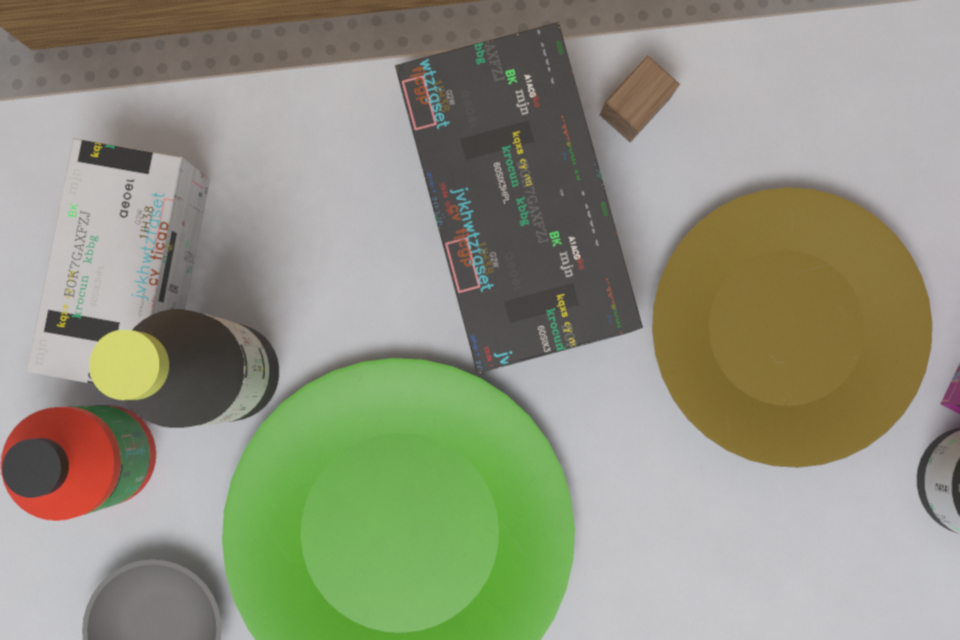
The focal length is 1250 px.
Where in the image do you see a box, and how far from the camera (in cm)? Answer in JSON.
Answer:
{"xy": [518, 197], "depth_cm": 70.6}

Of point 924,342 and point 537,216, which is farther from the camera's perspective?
point 924,342

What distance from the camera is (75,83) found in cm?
143.0

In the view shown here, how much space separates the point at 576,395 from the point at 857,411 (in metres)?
0.169

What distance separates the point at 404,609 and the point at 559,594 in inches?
3.71

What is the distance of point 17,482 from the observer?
63.6 centimetres

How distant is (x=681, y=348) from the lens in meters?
0.756

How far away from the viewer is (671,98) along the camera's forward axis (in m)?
0.777

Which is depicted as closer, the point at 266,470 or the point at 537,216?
the point at 537,216

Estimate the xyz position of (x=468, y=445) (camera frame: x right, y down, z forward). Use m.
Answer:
(-0.007, 0.076, 0.758)

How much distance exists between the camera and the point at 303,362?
768 mm

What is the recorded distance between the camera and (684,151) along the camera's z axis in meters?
0.775

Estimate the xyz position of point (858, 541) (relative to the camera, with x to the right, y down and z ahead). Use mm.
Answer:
(230, 135, 762)

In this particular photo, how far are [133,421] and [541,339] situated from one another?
24.9 cm

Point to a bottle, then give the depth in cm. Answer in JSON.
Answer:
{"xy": [187, 369], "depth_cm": 58.6}

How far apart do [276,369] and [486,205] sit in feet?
0.543

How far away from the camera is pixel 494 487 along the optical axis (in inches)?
29.85

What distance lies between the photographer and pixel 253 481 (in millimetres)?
749
